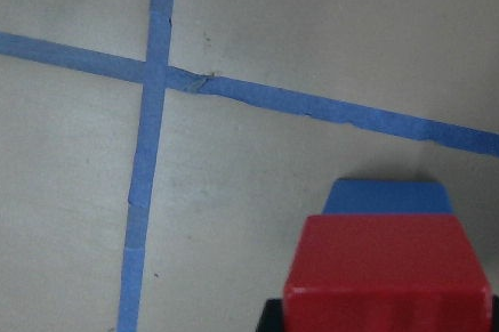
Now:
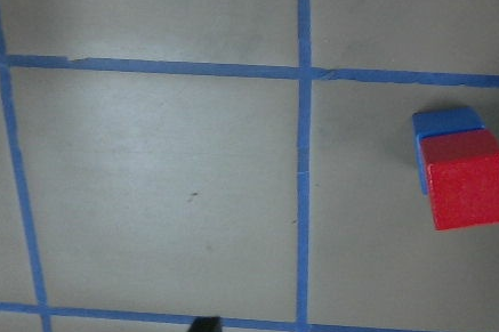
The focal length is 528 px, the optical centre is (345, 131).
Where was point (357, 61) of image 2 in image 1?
[251, 67]
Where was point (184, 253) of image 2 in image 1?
out of view
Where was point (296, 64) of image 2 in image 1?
[141, 56]
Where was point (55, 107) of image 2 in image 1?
out of view
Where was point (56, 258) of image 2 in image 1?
out of view
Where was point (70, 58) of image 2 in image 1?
out of view
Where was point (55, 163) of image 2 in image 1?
out of view
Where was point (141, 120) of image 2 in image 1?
out of view
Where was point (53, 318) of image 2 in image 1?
out of view
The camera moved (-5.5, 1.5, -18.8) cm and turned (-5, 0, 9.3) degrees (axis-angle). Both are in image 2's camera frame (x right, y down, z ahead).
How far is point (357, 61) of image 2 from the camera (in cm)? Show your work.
Match in image 1: (251, 67)
Lens distortion: small
Without the rotation = (251, 67) rotated by (5, 0, -9.3) degrees = (237, 36)
Parallax in x = 237 - 357 = -120 px
Pixels from centre = 237 - 345 = -108 px
Depth = (focal length · move right - pixels from centre · move ahead) / parallax = (528 · (-5.5) - (-108) · (-18.8)) / (-120) = (-2904 - 2030.4) / (-120) = -4934.4 / (-120) = 41.1 cm
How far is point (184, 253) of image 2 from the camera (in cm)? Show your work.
Match in image 1: out of view, so can't triangulate
Estimated depth ≈ 47.2 cm
